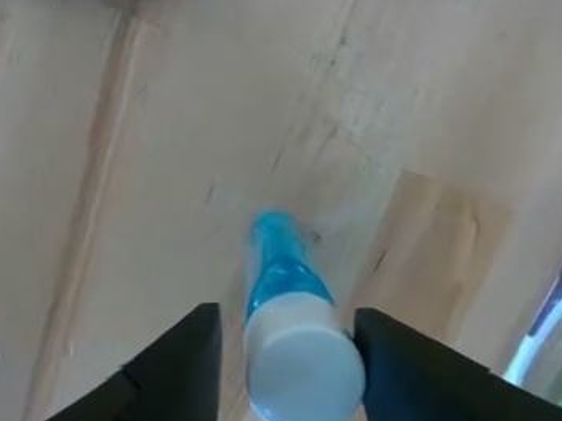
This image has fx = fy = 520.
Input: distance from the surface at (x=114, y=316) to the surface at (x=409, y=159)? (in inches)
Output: 4.6
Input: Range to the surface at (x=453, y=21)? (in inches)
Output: 6.9
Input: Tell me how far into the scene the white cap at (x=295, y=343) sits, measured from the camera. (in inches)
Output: 3.6
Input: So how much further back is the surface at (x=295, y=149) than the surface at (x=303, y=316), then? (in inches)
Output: 3.2
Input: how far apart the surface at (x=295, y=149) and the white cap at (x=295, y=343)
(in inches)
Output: 3.7
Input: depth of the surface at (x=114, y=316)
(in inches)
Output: 7.1
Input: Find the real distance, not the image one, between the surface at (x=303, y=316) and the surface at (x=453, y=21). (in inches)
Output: 4.9
